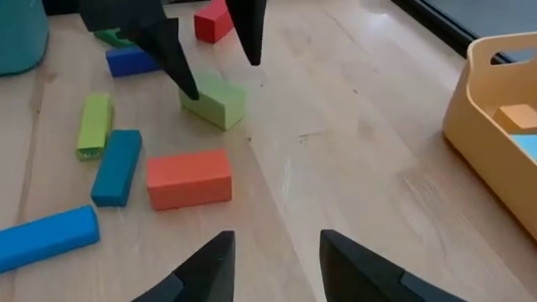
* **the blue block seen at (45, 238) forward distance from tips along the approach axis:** 10 centimeters.
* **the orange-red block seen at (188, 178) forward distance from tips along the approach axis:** 13 centimeters.
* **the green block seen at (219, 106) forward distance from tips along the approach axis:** 21 centimeters.
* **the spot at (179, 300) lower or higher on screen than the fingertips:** Lower.
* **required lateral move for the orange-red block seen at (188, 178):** Left.
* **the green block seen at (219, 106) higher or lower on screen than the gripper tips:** Higher.
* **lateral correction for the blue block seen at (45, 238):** Left by 14 centimeters.
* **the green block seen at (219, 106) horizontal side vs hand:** Left.
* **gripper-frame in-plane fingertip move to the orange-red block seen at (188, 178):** Left by 5 centimeters and down by 2 centimeters.
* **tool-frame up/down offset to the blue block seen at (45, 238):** Down by 5 centimeters.
